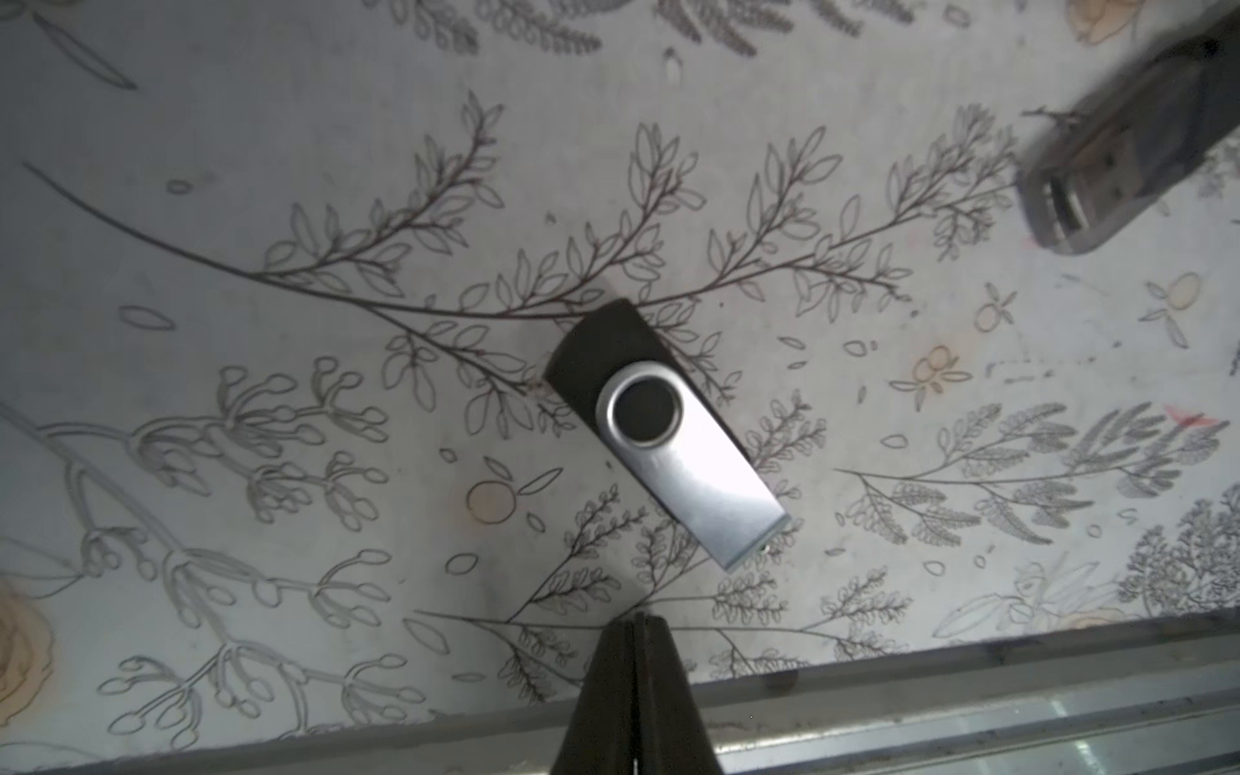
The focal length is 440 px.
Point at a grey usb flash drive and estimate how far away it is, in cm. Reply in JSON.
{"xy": [613, 372], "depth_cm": 7.2}
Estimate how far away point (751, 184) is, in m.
0.08
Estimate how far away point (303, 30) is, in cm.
6.1
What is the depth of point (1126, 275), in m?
0.10
